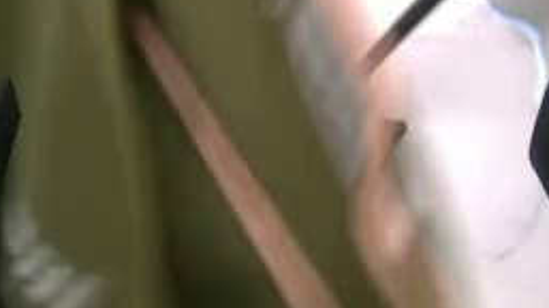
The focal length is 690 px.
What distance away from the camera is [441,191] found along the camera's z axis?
1273 mm

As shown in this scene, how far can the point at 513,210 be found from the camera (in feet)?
4.325

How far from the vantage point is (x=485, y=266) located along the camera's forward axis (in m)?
1.250

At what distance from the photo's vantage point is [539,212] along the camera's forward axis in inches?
52.71

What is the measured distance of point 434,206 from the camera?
4.125 feet

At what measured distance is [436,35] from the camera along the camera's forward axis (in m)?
1.412

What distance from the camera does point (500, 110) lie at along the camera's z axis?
1.403 metres

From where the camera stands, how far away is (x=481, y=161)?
4.380 ft

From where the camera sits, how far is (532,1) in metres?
1.452
